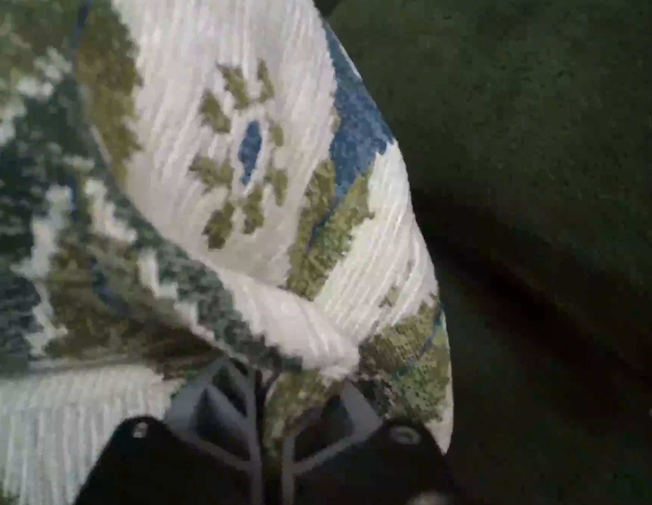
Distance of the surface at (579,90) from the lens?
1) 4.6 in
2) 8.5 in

1) 4.6 in

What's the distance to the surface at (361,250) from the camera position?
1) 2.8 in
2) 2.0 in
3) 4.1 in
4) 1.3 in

3) 4.1 in

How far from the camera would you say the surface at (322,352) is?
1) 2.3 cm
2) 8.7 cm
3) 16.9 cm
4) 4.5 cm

2) 8.7 cm

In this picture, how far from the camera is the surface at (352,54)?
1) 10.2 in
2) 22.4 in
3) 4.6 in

1) 10.2 in

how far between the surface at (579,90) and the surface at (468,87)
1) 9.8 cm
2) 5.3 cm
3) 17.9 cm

2) 5.3 cm

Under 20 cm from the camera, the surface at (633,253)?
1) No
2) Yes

2) Yes

